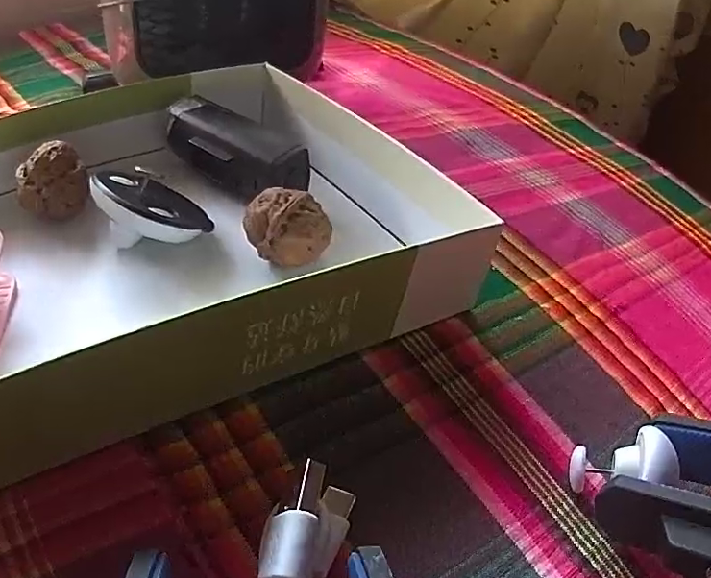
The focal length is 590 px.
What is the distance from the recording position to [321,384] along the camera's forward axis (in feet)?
0.530

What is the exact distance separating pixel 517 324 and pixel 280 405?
0.294 ft

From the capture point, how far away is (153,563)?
97mm

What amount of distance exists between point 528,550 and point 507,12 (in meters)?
0.695

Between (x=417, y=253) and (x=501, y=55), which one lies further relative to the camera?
(x=501, y=55)

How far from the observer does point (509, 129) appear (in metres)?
0.340

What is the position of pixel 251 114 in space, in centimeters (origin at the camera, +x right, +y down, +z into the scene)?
(-4.5, -8.3, 26.6)

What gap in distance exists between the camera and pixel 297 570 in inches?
4.17

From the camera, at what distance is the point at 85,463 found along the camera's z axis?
129 millimetres

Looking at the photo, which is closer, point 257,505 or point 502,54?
point 257,505

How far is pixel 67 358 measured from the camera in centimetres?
10.8

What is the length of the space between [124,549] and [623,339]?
18.0 centimetres

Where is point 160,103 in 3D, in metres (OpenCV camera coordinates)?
(-0.079, -0.082, 0.236)

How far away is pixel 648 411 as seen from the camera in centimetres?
17.9

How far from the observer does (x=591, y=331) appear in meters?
0.204

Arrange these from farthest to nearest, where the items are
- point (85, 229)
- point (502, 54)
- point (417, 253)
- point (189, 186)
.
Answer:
point (502, 54) → point (189, 186) → point (85, 229) → point (417, 253)

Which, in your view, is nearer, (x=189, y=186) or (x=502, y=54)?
(x=189, y=186)

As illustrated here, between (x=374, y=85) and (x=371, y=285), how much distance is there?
24.2cm

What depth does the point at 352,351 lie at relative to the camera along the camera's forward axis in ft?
0.555

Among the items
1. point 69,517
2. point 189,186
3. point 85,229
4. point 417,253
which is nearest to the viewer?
point 69,517

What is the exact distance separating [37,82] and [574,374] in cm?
34.5

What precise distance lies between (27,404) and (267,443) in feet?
0.200

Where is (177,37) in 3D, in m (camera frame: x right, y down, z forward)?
(-0.082, -0.129, 0.269)
